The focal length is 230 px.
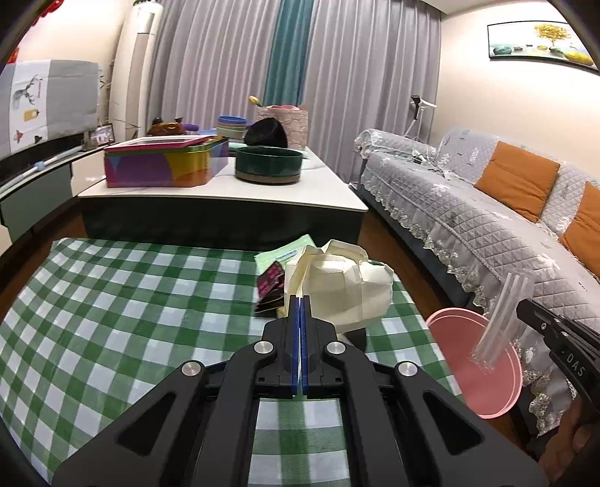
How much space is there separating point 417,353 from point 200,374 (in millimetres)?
280

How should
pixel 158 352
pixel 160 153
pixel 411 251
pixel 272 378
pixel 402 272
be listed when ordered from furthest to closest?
pixel 411 251 > pixel 402 272 > pixel 160 153 > pixel 158 352 > pixel 272 378

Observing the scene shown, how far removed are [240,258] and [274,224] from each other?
3.17 inches

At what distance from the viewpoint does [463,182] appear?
1232mm

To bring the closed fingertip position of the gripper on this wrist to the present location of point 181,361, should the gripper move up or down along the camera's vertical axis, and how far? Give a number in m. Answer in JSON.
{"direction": "down", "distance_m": 0.091}

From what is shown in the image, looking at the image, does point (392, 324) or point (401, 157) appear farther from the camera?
point (401, 157)

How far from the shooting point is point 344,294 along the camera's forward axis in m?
0.194

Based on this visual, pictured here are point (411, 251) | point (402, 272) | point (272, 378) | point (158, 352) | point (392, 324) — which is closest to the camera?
point (272, 378)

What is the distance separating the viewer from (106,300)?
0.238 metres

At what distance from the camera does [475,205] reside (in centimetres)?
65.1

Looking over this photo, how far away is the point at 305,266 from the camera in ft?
0.595

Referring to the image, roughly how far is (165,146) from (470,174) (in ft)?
5.746

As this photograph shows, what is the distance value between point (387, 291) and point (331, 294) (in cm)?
5.7

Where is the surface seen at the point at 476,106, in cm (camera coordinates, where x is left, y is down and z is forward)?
(-146.6, -115.5, 123.8)

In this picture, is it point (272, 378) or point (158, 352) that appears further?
point (158, 352)

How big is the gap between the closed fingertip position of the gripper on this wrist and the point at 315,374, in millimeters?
62

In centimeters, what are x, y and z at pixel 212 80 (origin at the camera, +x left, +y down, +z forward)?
(77.6, -144.1, 154.7)

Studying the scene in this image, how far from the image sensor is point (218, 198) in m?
0.352

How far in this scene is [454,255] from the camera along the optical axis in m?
0.722

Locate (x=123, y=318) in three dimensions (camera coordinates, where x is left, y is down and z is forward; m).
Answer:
(0.230, 0.096, 0.225)

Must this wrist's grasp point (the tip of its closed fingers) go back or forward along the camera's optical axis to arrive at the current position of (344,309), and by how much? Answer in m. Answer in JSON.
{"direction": "forward", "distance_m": 0.068}

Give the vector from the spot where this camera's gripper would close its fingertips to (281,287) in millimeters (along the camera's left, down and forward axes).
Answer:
(23, 20, 162)

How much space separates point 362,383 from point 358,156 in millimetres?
2233

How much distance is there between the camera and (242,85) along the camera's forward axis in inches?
63.68

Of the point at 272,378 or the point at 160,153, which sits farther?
the point at 160,153

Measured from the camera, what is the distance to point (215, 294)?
0.991 feet

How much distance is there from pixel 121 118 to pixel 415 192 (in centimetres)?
213.2
